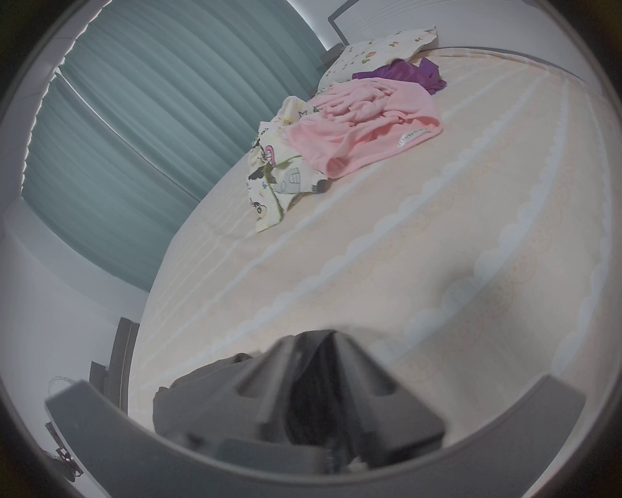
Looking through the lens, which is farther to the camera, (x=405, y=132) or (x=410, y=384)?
(x=405, y=132)

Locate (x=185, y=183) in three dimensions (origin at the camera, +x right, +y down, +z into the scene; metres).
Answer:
(-1.122, -0.592, 1.231)

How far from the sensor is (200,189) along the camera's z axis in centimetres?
131.8

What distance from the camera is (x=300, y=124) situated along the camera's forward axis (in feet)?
0.684

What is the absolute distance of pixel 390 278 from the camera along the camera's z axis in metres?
0.109

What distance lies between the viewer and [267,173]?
0.789 feet

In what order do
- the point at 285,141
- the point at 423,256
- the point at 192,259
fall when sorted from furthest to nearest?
the point at 192,259, the point at 285,141, the point at 423,256

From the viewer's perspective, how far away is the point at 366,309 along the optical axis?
0.108 metres

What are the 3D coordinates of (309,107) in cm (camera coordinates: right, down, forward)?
(-0.2, -26.9, 26.2)

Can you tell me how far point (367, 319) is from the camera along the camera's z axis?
4.09 inches

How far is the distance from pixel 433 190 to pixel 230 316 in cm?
25.2

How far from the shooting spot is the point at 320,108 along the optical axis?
265mm

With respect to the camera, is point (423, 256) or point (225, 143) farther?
point (225, 143)

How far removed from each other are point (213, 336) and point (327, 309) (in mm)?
167

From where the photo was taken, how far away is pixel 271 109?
1.116 meters

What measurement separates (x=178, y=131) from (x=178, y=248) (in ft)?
3.504

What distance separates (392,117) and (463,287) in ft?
0.788

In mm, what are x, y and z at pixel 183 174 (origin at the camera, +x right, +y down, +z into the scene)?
(-1110, -654, 1179)

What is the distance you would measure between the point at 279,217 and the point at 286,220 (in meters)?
0.015

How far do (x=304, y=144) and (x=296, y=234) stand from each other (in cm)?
12.4

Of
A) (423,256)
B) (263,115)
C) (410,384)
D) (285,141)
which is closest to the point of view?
(410,384)

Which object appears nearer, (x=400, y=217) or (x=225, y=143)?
(x=400, y=217)

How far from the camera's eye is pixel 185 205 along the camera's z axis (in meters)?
1.346
